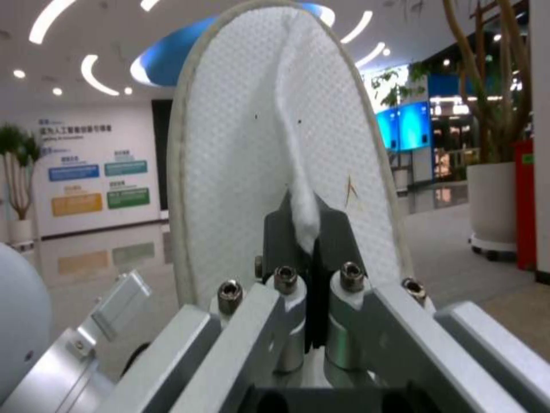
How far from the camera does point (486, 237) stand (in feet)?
6.041

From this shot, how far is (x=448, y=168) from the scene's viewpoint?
579.5 centimetres

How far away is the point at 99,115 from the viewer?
5626mm

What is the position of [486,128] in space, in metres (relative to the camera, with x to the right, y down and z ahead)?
(1.469, -0.402, 1.929)

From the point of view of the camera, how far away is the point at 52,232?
508.5cm

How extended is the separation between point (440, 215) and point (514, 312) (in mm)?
2641

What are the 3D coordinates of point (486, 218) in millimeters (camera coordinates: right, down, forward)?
(1394, 65, 1824)

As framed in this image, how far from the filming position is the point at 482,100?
6.449ft

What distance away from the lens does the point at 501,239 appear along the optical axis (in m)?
1.765

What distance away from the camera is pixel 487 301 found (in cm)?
130.0

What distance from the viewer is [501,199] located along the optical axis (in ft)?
5.705

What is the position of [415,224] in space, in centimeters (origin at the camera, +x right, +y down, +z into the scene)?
(163.6, 17.2, 326.5)

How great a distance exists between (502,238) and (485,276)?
34.2 cm

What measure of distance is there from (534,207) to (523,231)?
11.6 cm

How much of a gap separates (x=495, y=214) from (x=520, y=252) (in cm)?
24.2

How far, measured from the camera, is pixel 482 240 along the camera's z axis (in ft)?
6.118

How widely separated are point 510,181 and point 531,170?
15.9 centimetres
